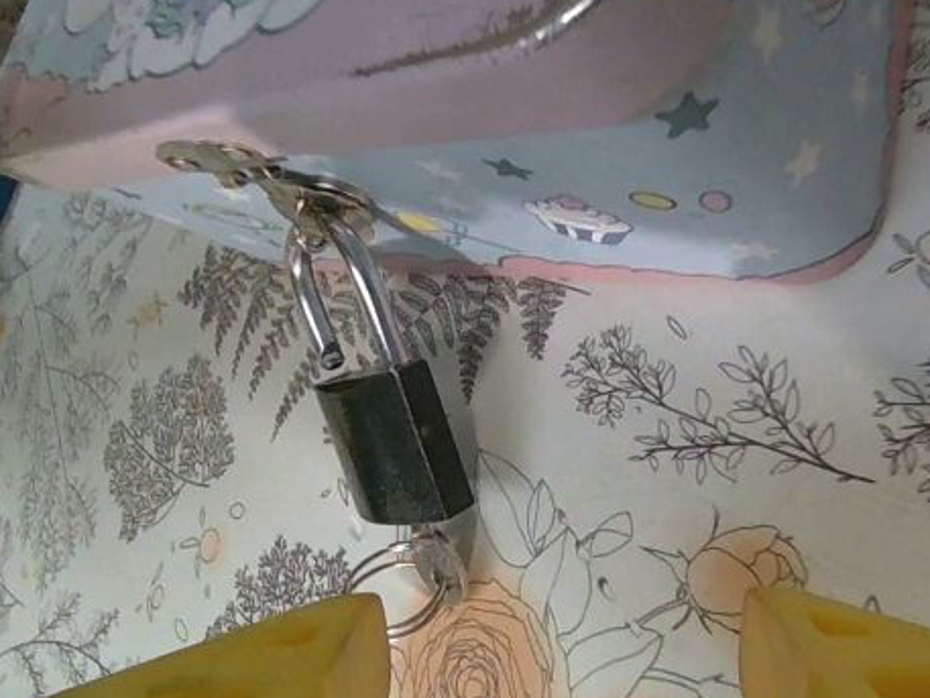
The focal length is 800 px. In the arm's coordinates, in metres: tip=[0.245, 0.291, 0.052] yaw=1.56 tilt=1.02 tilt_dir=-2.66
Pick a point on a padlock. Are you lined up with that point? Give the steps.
Padlock: pixel (393, 438)
Where the gripper would land if lowered vertically: (714, 638)
Gap right in the picture ≈ -0.044 m
Gap up in the picture ≈ 0.033 m
Picture right, in the arm's axes = (cos(yaw), sin(yaw)) = (cos(1.56), sin(1.56)) = (0.011, 1.000)
Picture up, in the arm's axes = (-sin(yaw), cos(yaw)) = (-1.000, 0.011)
Move = gap right * picture right + gap up * picture up = -0.044 * (0.011, 1.000) + 0.033 * (-1.000, 0.011) = (-0.033, -0.044) m
New position = tip + move = (0.245, 0.291) + (-0.033, -0.044) = (0.212, 0.247) m
Distance to move = sqrt((-0.033)^2 + (-0.044)^2) = 0.055 m
Lined up (within 0.02 m)? 0.055 >= 0.02, so no
